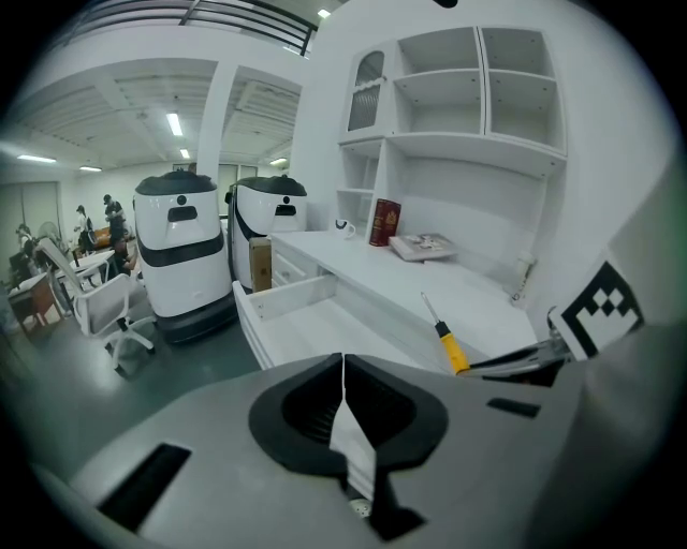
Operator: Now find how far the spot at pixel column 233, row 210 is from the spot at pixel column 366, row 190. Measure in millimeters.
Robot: 1028
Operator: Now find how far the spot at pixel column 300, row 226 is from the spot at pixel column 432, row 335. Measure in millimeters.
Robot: 1192
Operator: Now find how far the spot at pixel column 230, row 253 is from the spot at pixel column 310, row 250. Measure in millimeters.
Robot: 1119
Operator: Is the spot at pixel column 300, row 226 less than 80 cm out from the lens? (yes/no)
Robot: No.
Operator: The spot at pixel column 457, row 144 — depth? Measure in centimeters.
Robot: 43.5
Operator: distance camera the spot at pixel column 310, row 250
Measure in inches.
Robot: 21.6
